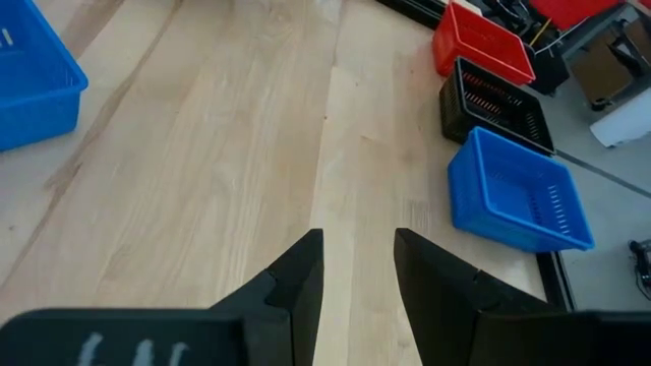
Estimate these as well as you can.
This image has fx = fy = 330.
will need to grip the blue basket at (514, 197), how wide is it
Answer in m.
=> About 0.159 m
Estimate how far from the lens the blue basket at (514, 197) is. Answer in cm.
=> About 42.9 cm
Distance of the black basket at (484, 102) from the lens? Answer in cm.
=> About 49.9 cm
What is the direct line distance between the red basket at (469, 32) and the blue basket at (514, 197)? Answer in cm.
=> About 30.0 cm
